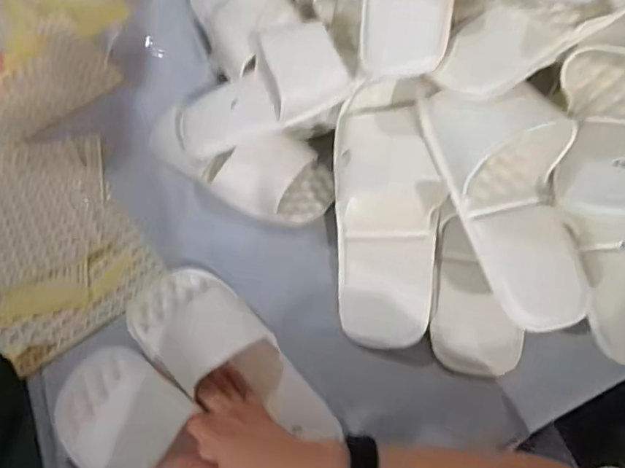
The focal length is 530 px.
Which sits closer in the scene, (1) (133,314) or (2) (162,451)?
(2) (162,451)

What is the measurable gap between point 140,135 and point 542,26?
44.3 cm

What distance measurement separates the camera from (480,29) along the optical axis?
49.4 cm

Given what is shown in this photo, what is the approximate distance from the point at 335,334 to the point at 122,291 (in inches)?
8.88

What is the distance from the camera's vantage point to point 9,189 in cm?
59.2

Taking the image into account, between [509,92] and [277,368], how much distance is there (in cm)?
32.1

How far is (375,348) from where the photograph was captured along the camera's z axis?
0.513m

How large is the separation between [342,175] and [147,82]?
0.303m

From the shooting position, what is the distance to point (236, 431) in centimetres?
42.0

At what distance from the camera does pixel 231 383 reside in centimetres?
46.3

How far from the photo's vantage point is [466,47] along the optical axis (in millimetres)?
482

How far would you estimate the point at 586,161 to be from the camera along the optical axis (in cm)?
46.1

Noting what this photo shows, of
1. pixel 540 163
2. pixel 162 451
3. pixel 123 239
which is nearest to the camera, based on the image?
pixel 162 451

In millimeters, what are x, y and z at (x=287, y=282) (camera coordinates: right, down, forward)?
(-27, 51, 556)

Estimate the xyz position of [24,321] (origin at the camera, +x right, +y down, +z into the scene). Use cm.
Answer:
(-29.0, 8.9, 53.3)

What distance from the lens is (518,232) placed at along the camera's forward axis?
18.33 inches

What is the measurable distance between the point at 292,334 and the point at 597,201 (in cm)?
30.2

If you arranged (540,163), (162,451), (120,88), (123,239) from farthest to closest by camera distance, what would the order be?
1. (120,88)
2. (123,239)
3. (540,163)
4. (162,451)

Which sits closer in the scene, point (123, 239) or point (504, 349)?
point (504, 349)

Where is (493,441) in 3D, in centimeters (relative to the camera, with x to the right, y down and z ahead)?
(16.5, 18.9, 48.0)

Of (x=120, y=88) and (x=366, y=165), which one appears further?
(x=120, y=88)

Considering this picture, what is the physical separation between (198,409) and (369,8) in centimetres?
40.6

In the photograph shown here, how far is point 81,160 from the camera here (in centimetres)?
61.6
